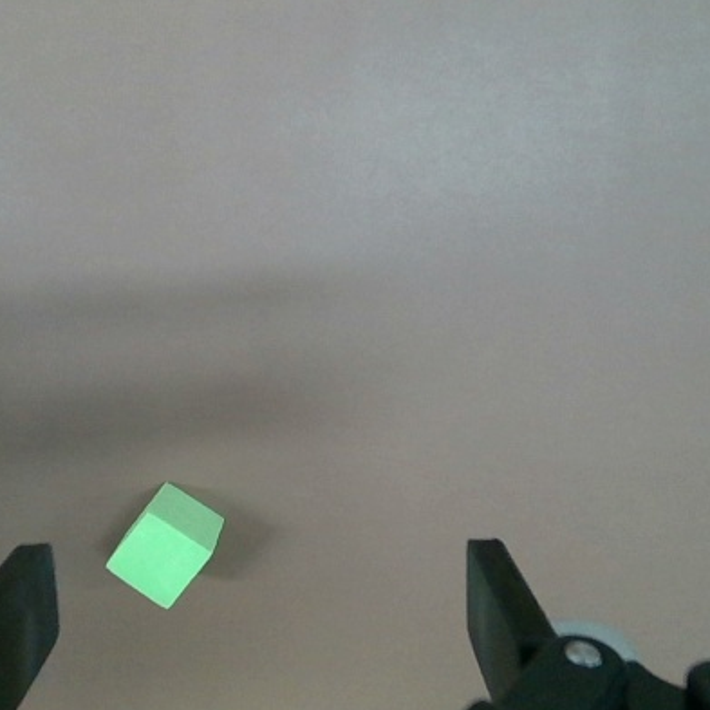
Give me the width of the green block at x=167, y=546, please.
6.1 cm or so.

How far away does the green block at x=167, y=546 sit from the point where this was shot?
Somewhere near 52.5 cm.

